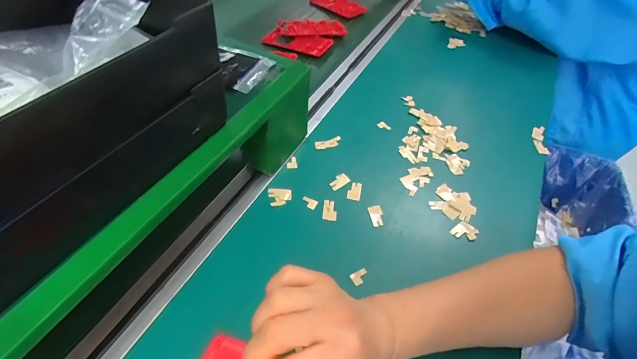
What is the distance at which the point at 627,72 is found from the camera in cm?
66.5

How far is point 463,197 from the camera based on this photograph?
0.437 meters

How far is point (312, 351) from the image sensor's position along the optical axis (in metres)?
0.214

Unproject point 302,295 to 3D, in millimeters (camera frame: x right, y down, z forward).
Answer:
(-10, 74, 229)

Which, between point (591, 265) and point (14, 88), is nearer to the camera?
point (14, 88)

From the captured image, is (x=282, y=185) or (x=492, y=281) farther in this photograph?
(x=282, y=185)

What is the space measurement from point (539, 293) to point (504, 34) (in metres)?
0.583

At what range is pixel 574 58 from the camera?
668 millimetres

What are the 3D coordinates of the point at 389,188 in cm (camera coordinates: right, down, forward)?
(8.8, 1.1, 44.4)

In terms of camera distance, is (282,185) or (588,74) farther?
(588,74)

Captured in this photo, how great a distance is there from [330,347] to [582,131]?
766mm

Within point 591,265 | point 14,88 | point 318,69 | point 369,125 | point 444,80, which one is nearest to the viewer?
point 14,88

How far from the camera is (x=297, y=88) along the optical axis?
0.419 meters

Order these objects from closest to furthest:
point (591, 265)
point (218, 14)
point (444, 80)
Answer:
point (591, 265) < point (444, 80) < point (218, 14)

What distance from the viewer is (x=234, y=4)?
1187 millimetres

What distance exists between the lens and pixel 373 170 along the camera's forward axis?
1.524 feet

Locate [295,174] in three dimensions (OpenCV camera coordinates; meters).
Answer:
(-0.029, -0.006, 0.444)

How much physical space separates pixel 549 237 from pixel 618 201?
16.2cm

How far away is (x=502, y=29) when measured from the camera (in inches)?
27.39

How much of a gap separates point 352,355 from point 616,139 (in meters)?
0.840

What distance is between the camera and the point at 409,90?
2.643 feet

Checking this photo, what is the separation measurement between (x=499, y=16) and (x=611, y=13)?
178 millimetres

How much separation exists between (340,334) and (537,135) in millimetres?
460
